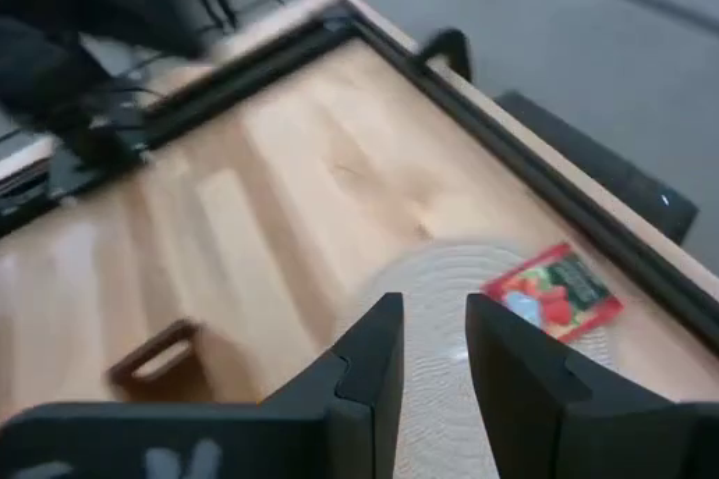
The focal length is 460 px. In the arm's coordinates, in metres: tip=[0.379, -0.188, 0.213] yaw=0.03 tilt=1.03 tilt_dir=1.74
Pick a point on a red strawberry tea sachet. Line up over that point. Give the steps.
Red strawberry tea sachet: at (552, 291)
Spot straight below the gripper: (485, 474)
Gap right in the image ≈ 0.061 m
Gap up in the image ≈ 0.110 m
Image right, in the arm's axes = (cos(yaw), sin(yaw)) = (cos(0.03), sin(0.03)) = (1.000, 0.030)
Image up, in the arm's axes = (-sin(yaw), cos(yaw)) = (-0.030, 1.000)
Move = gap right × image right + gap up × image up = 0.061 × (1.000, 0.030) + 0.110 × (-0.030, 1.000) = (0.058, 0.112) m
New position = tip + move = (0.379, -0.188) + (0.058, 0.112) = (0.437, -0.076) m
Length of the move = √(0.058² + 0.112²) = 0.126 m
Lined up to begin with (within 0.02 m)? 0.126 ≥ 0.02, so no
